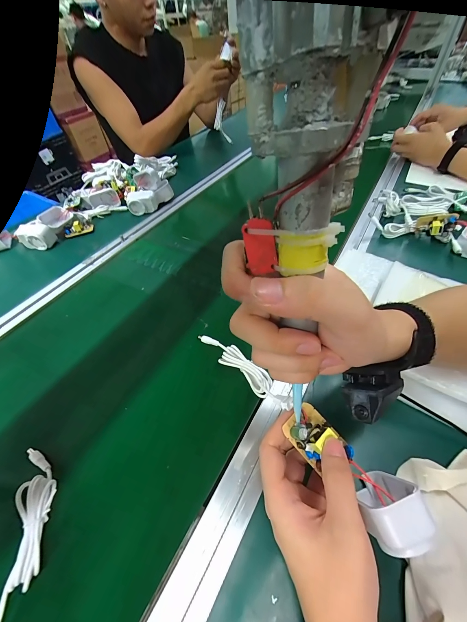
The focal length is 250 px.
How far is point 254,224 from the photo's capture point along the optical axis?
5.07 inches

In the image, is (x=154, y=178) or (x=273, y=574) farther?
(x=154, y=178)

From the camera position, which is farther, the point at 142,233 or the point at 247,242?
the point at 142,233

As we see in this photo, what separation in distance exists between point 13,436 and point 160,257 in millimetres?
359

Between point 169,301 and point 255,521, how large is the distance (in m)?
0.368

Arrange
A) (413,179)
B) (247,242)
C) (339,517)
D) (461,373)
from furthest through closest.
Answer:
(413,179), (461,373), (339,517), (247,242)

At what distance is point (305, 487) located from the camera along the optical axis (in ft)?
0.760

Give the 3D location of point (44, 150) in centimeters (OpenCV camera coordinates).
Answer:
(-154.5, -131.5, 208.9)

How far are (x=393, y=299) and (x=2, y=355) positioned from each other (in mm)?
625

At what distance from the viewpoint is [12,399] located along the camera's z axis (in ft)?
1.426

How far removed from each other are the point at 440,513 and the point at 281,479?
0.468ft

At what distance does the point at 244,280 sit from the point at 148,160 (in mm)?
803

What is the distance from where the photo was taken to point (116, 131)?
882mm

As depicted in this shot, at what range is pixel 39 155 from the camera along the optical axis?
6.814 feet

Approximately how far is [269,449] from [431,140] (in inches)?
37.83

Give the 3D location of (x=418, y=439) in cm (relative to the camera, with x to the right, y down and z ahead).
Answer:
(20.5, 14.2, 28.3)

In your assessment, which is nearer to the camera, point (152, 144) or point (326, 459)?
point (326, 459)

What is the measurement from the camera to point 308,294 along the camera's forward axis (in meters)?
0.121

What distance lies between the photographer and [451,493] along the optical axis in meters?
0.219

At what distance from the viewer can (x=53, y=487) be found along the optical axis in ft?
0.855

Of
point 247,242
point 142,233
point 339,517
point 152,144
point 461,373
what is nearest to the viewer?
point 247,242

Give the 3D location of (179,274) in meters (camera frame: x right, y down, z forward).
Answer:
(-0.099, -0.068, 0.469)

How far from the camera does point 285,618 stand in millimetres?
199
